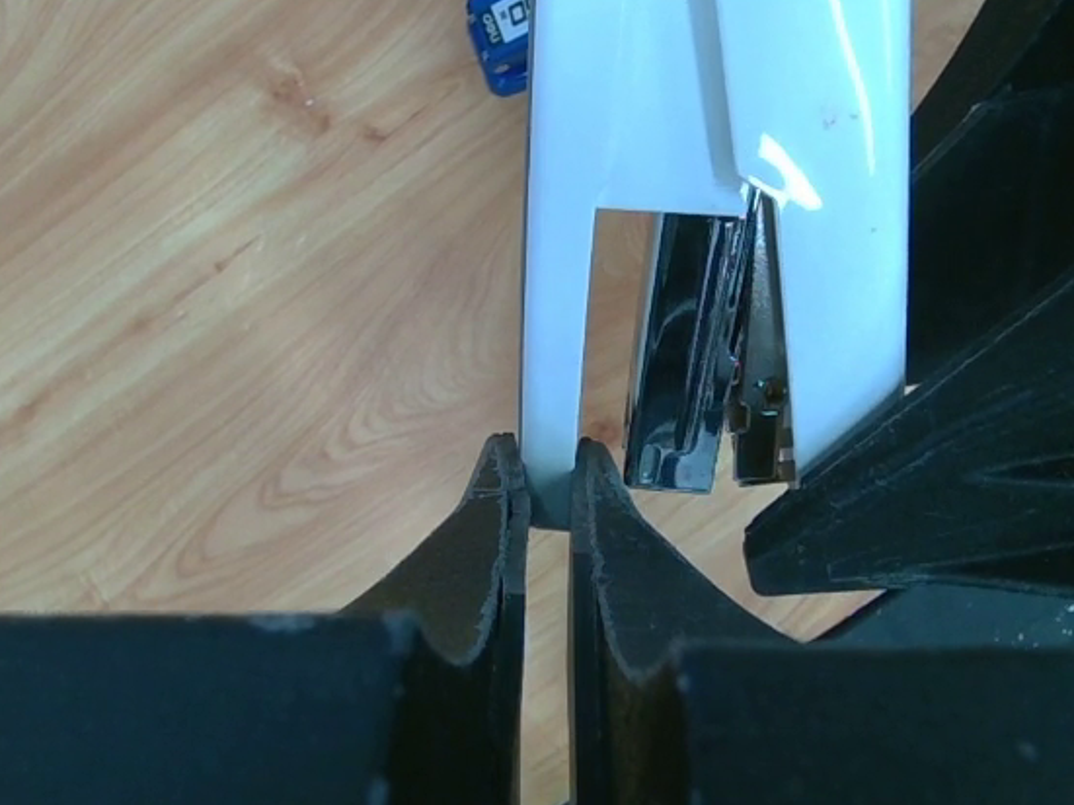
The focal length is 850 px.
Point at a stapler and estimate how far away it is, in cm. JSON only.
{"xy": [718, 63], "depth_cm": 10.1}
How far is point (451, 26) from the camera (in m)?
0.312
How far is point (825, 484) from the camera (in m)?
0.118
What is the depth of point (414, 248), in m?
0.318
